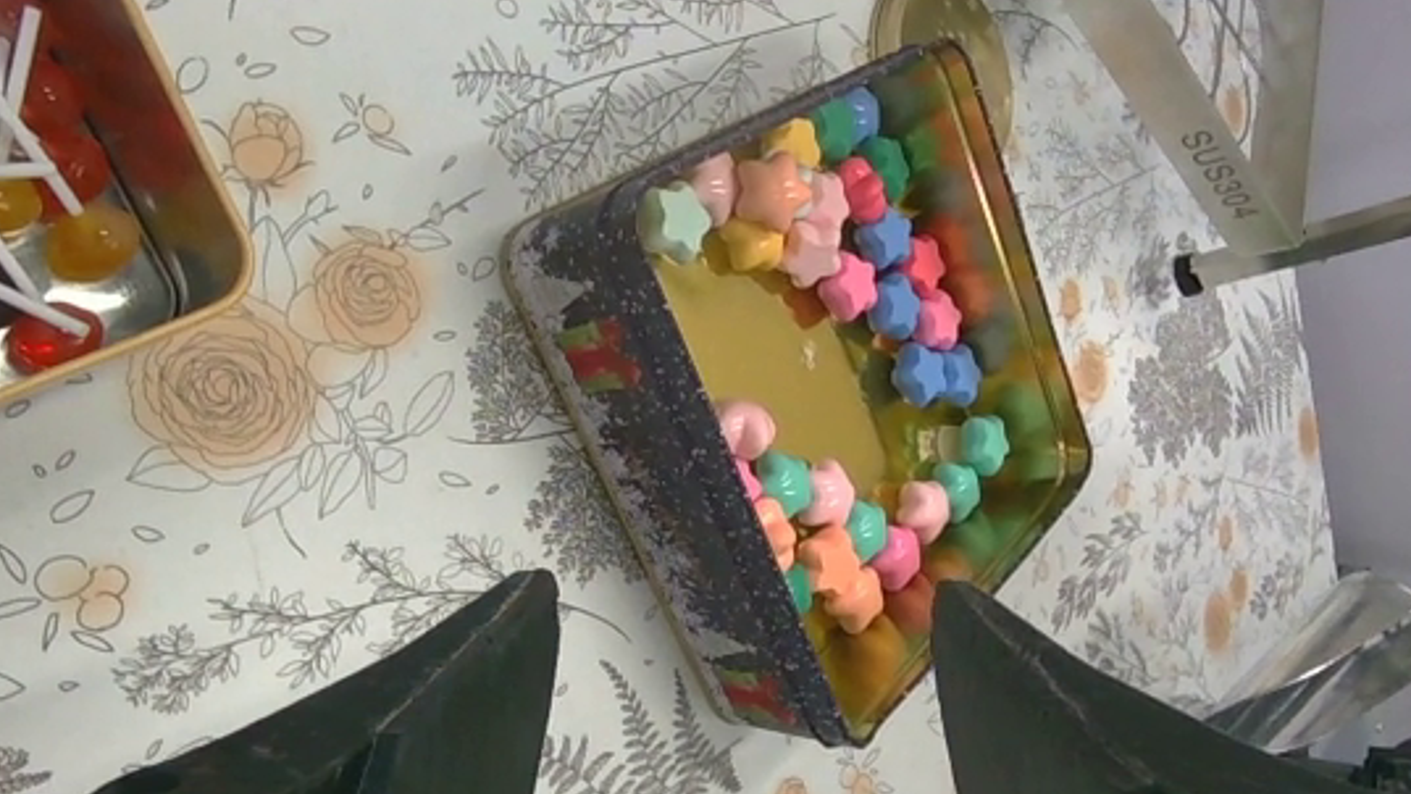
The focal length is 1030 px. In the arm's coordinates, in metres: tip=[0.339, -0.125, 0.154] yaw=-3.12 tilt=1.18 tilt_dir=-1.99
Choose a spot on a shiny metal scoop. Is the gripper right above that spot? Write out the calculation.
Shiny metal scoop: pixel (1378, 634)
Spot straight below the gripper: (341, 595)
Offset right in the picture ≈ 0.369 m
Offset up in the picture ≈ -0.015 m
Picture right, in the arm's axes = (cos(yaw), sin(yaw)) = (cos(-3.12), sin(-3.12)) = (-1.000, -0.022)
Picture up, in the arm's axes = (-sin(yaw), cos(yaw)) = (0.022, -1.000)
Move = offset right × picture right + offset up × picture up = 0.369 × (-1.000, -0.022) + (-0.015) × (0.022, -1.000) = (-0.369, 0.007) m
Target = tip + move = (0.339, -0.125) + (-0.369, 0.007) = (-0.030, -0.118) m
Distance to move = √((-0.369)² + 0.007²) = 0.369 m
Lined up (within 0.02 m)? 0.369 ≥ 0.02, so no
